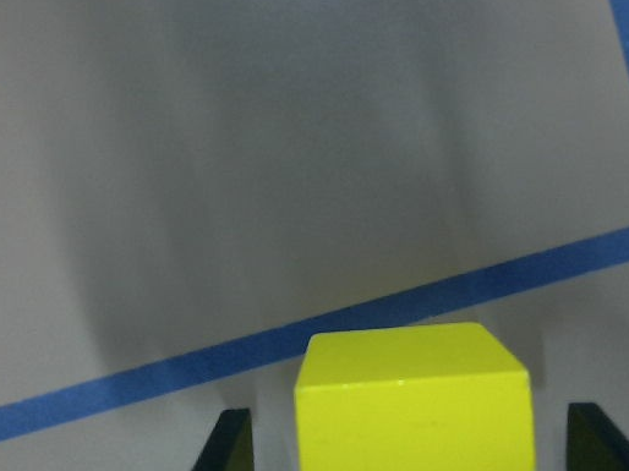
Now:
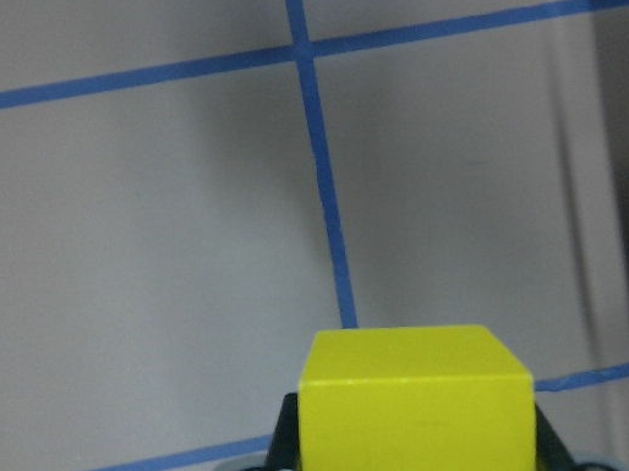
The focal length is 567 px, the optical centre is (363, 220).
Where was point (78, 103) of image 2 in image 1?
[263, 381]
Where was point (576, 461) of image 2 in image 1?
on the gripper
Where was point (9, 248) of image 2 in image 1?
out of view
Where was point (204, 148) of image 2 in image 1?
hidden
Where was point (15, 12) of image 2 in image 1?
[132, 221]
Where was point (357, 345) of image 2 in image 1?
moved
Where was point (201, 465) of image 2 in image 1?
out of view
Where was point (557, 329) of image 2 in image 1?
out of view
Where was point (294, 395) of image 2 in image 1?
on the gripper
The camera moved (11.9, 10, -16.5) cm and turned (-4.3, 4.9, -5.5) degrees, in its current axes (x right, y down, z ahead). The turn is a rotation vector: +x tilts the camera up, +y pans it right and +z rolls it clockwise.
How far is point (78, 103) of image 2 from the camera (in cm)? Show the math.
Match in image 1: (263, 381)
Lens distortion: small
Corrected for the turn = (263, 381) rotated by (4.3, -4.9, 5.5) degrees = (201, 326)
Disparity in y = 326 - 103 = 223 px
Pixels from centre = 326 - 220 = 106 px
Depth = (focal length · move down - pixels from centre · move ahead) / disparity = (567 · 10 - 106 · (-16.5)) / 223 = (5670 - (-1749)) / 223 = 7419 / 223 = 33.3 cm
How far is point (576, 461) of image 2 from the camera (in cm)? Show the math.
Match in image 1: it moves with the camera, so can't triangulate
Depth ≈ 11.7 cm
